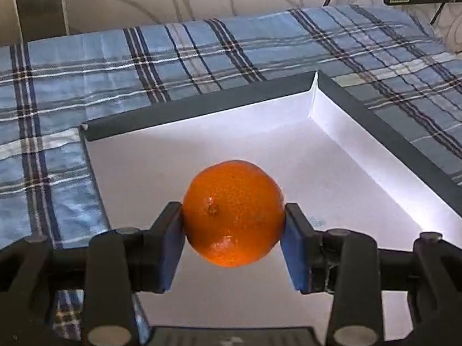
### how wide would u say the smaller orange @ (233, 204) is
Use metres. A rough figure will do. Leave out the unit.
0.03

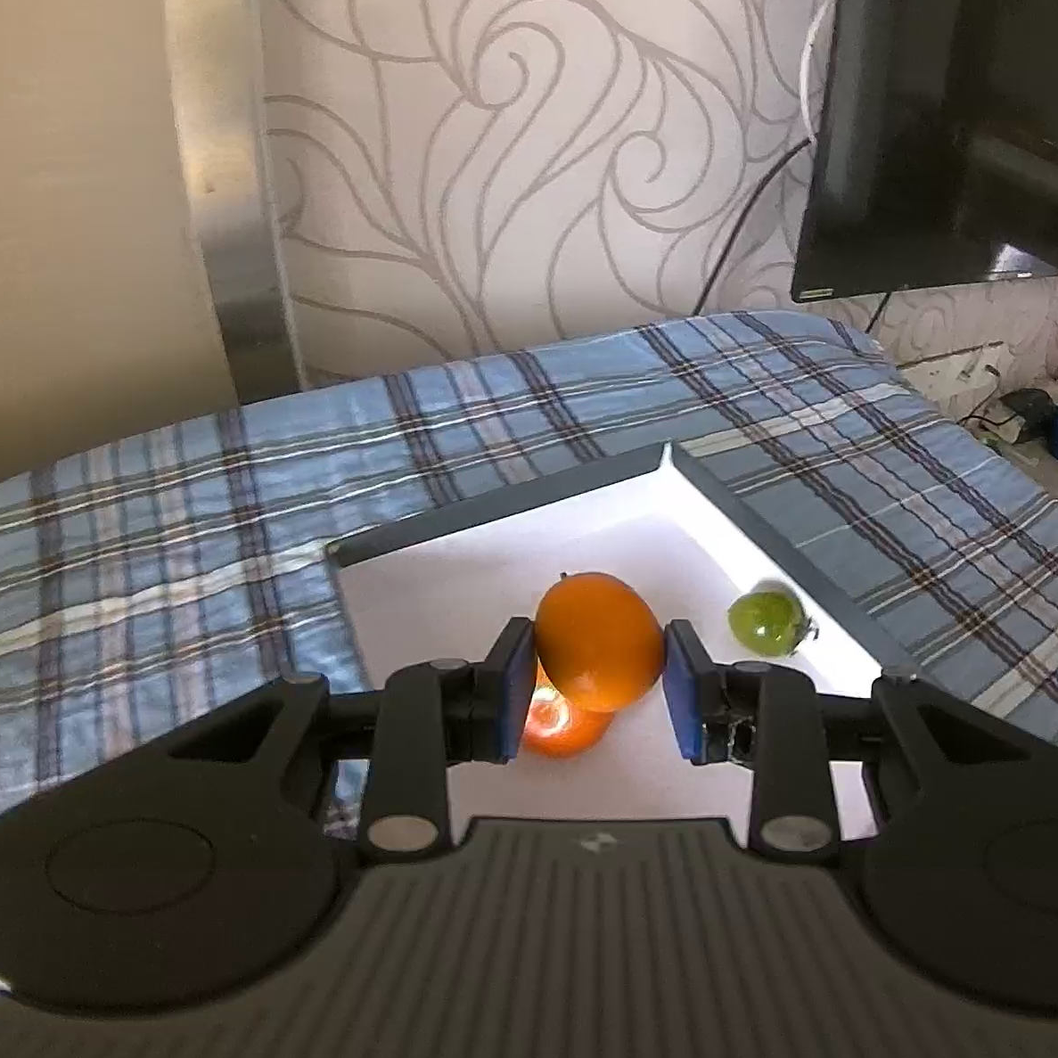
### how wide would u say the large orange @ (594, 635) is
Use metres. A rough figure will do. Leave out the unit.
0.03

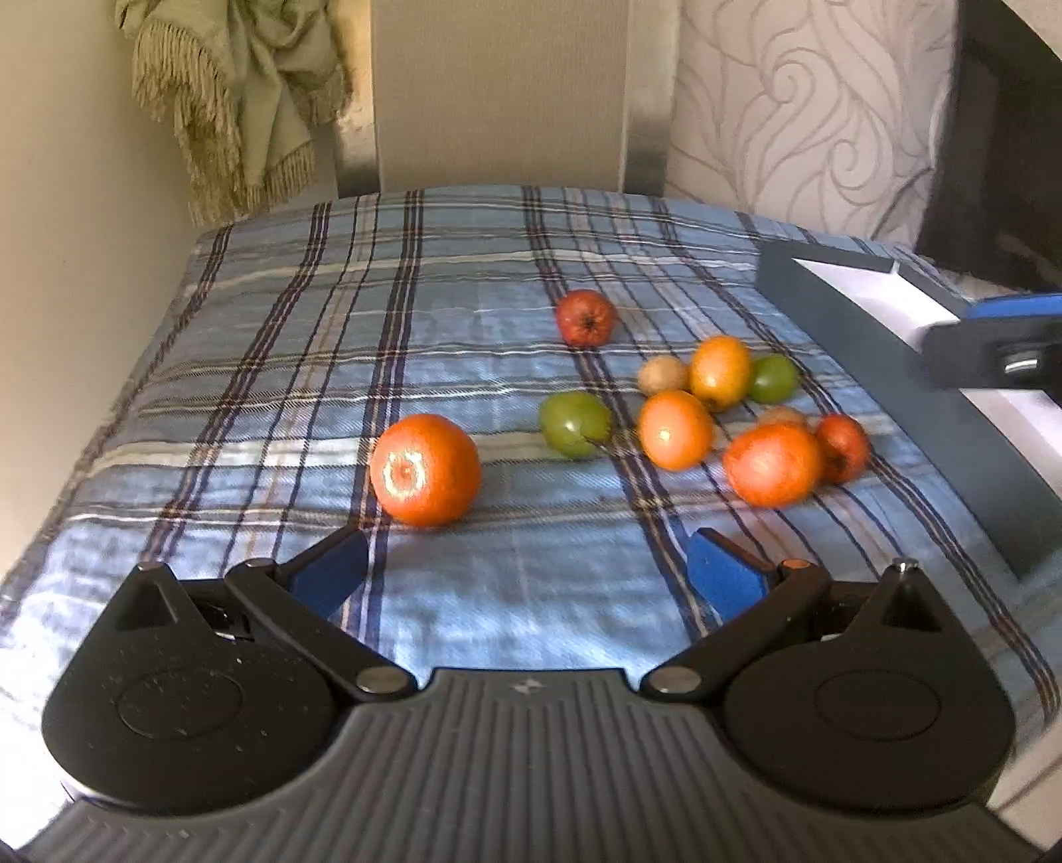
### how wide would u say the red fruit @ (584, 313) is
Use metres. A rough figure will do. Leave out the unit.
0.03

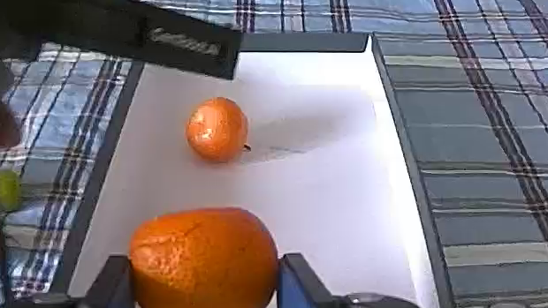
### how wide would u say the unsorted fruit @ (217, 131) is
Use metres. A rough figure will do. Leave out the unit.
0.04

